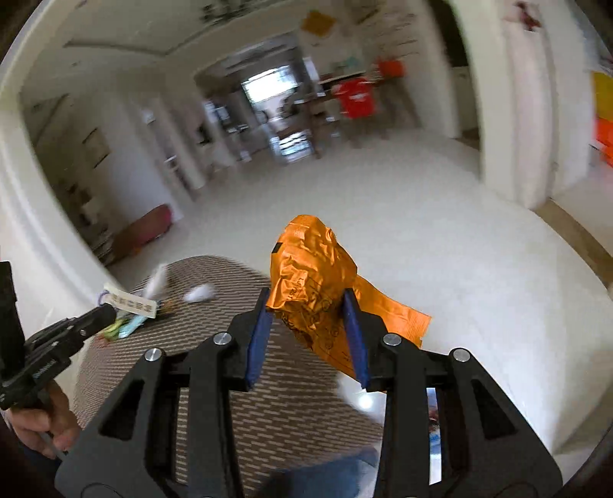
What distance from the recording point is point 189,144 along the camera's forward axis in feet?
12.624

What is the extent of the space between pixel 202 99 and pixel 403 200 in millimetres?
4220

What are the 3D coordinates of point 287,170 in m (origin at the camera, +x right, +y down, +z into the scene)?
(-0.252, -0.872, 2.909)

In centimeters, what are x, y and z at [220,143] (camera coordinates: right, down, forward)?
(-171.7, -189.6, 418.2)

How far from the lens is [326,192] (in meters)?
2.080

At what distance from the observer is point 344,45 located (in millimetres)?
3294

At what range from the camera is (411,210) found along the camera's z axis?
1.473 metres

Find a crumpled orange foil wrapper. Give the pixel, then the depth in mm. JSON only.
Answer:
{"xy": [310, 268], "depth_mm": 120}

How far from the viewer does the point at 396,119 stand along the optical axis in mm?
3186

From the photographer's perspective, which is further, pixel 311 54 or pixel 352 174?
pixel 311 54

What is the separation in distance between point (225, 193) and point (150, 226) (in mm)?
1217

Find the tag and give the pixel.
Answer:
(130, 302)

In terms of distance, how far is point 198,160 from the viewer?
4070mm

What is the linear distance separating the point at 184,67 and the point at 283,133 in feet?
9.195

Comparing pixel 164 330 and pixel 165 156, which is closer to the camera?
pixel 164 330

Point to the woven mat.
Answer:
(237,413)

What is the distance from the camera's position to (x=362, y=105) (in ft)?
7.865

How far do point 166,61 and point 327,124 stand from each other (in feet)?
11.603

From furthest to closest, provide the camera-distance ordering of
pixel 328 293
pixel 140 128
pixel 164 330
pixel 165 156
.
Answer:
1. pixel 165 156
2. pixel 140 128
3. pixel 164 330
4. pixel 328 293

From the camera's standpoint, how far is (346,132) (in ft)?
11.076
